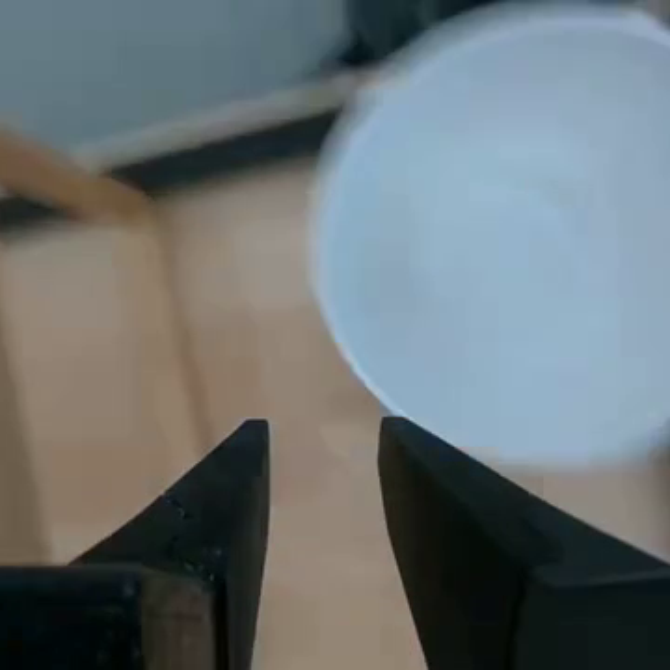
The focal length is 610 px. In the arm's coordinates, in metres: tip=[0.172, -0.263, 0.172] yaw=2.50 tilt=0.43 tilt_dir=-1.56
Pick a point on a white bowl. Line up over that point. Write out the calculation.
White bowl: at (561, 229)
Going straight down, the gripper lands at: (387, 375)
Offset right in the picture ≈ 0.070 m
Offset up in the picture ≈ 0.062 m
Picture right, in the arm's axes = (cos(yaw), sin(yaw)) = (cos(2.50), sin(2.50)) = (-0.801, 0.598)
Picture up, in the arm's axes = (-sin(yaw), cos(yaw)) = (-0.598, -0.801)
Move = offset right · picture right + offset up · picture up = 0.070 · (-0.801, 0.598) + 0.062 · (-0.598, -0.801) = (-0.093, -0.008) m
Target = tip + move = (0.172, -0.263) + (-0.093, -0.008) = (0.079, -0.271) m
Length of the move = √((-0.093)² + (-0.008)²) = 0.093 m
Lined up to begin with (within 0.02 m)? 0.093 ≥ 0.02, so no
